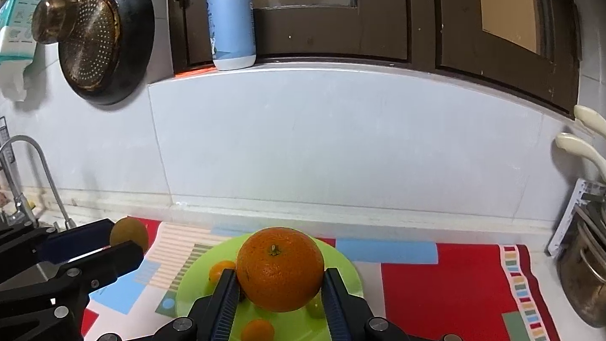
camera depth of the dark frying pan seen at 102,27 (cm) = 22.6
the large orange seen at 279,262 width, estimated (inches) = 1.5
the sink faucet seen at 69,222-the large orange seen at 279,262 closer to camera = large orange
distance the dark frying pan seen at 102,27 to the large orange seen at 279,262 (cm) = 38.0
